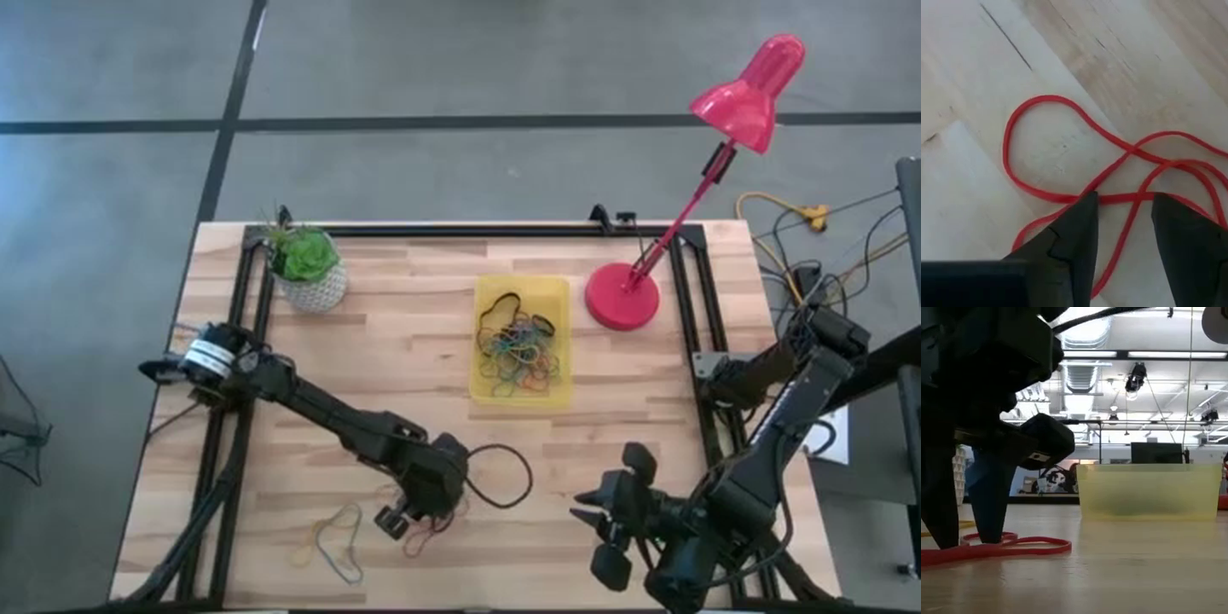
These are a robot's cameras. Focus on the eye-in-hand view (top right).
true distance point column 1081, row 226 to point column 1083, row 188	3.9 cm
depth of point column 1081, row 177	11.5 cm
camera range to point column 1209, row 170	11.0 cm
3D dist point column 1081, row 177 to point column 1142, row 205	2.8 cm
point column 1042, row 189 depth value	11.6 cm
dist point column 1127, row 199 to point column 1209, row 170	3.6 cm
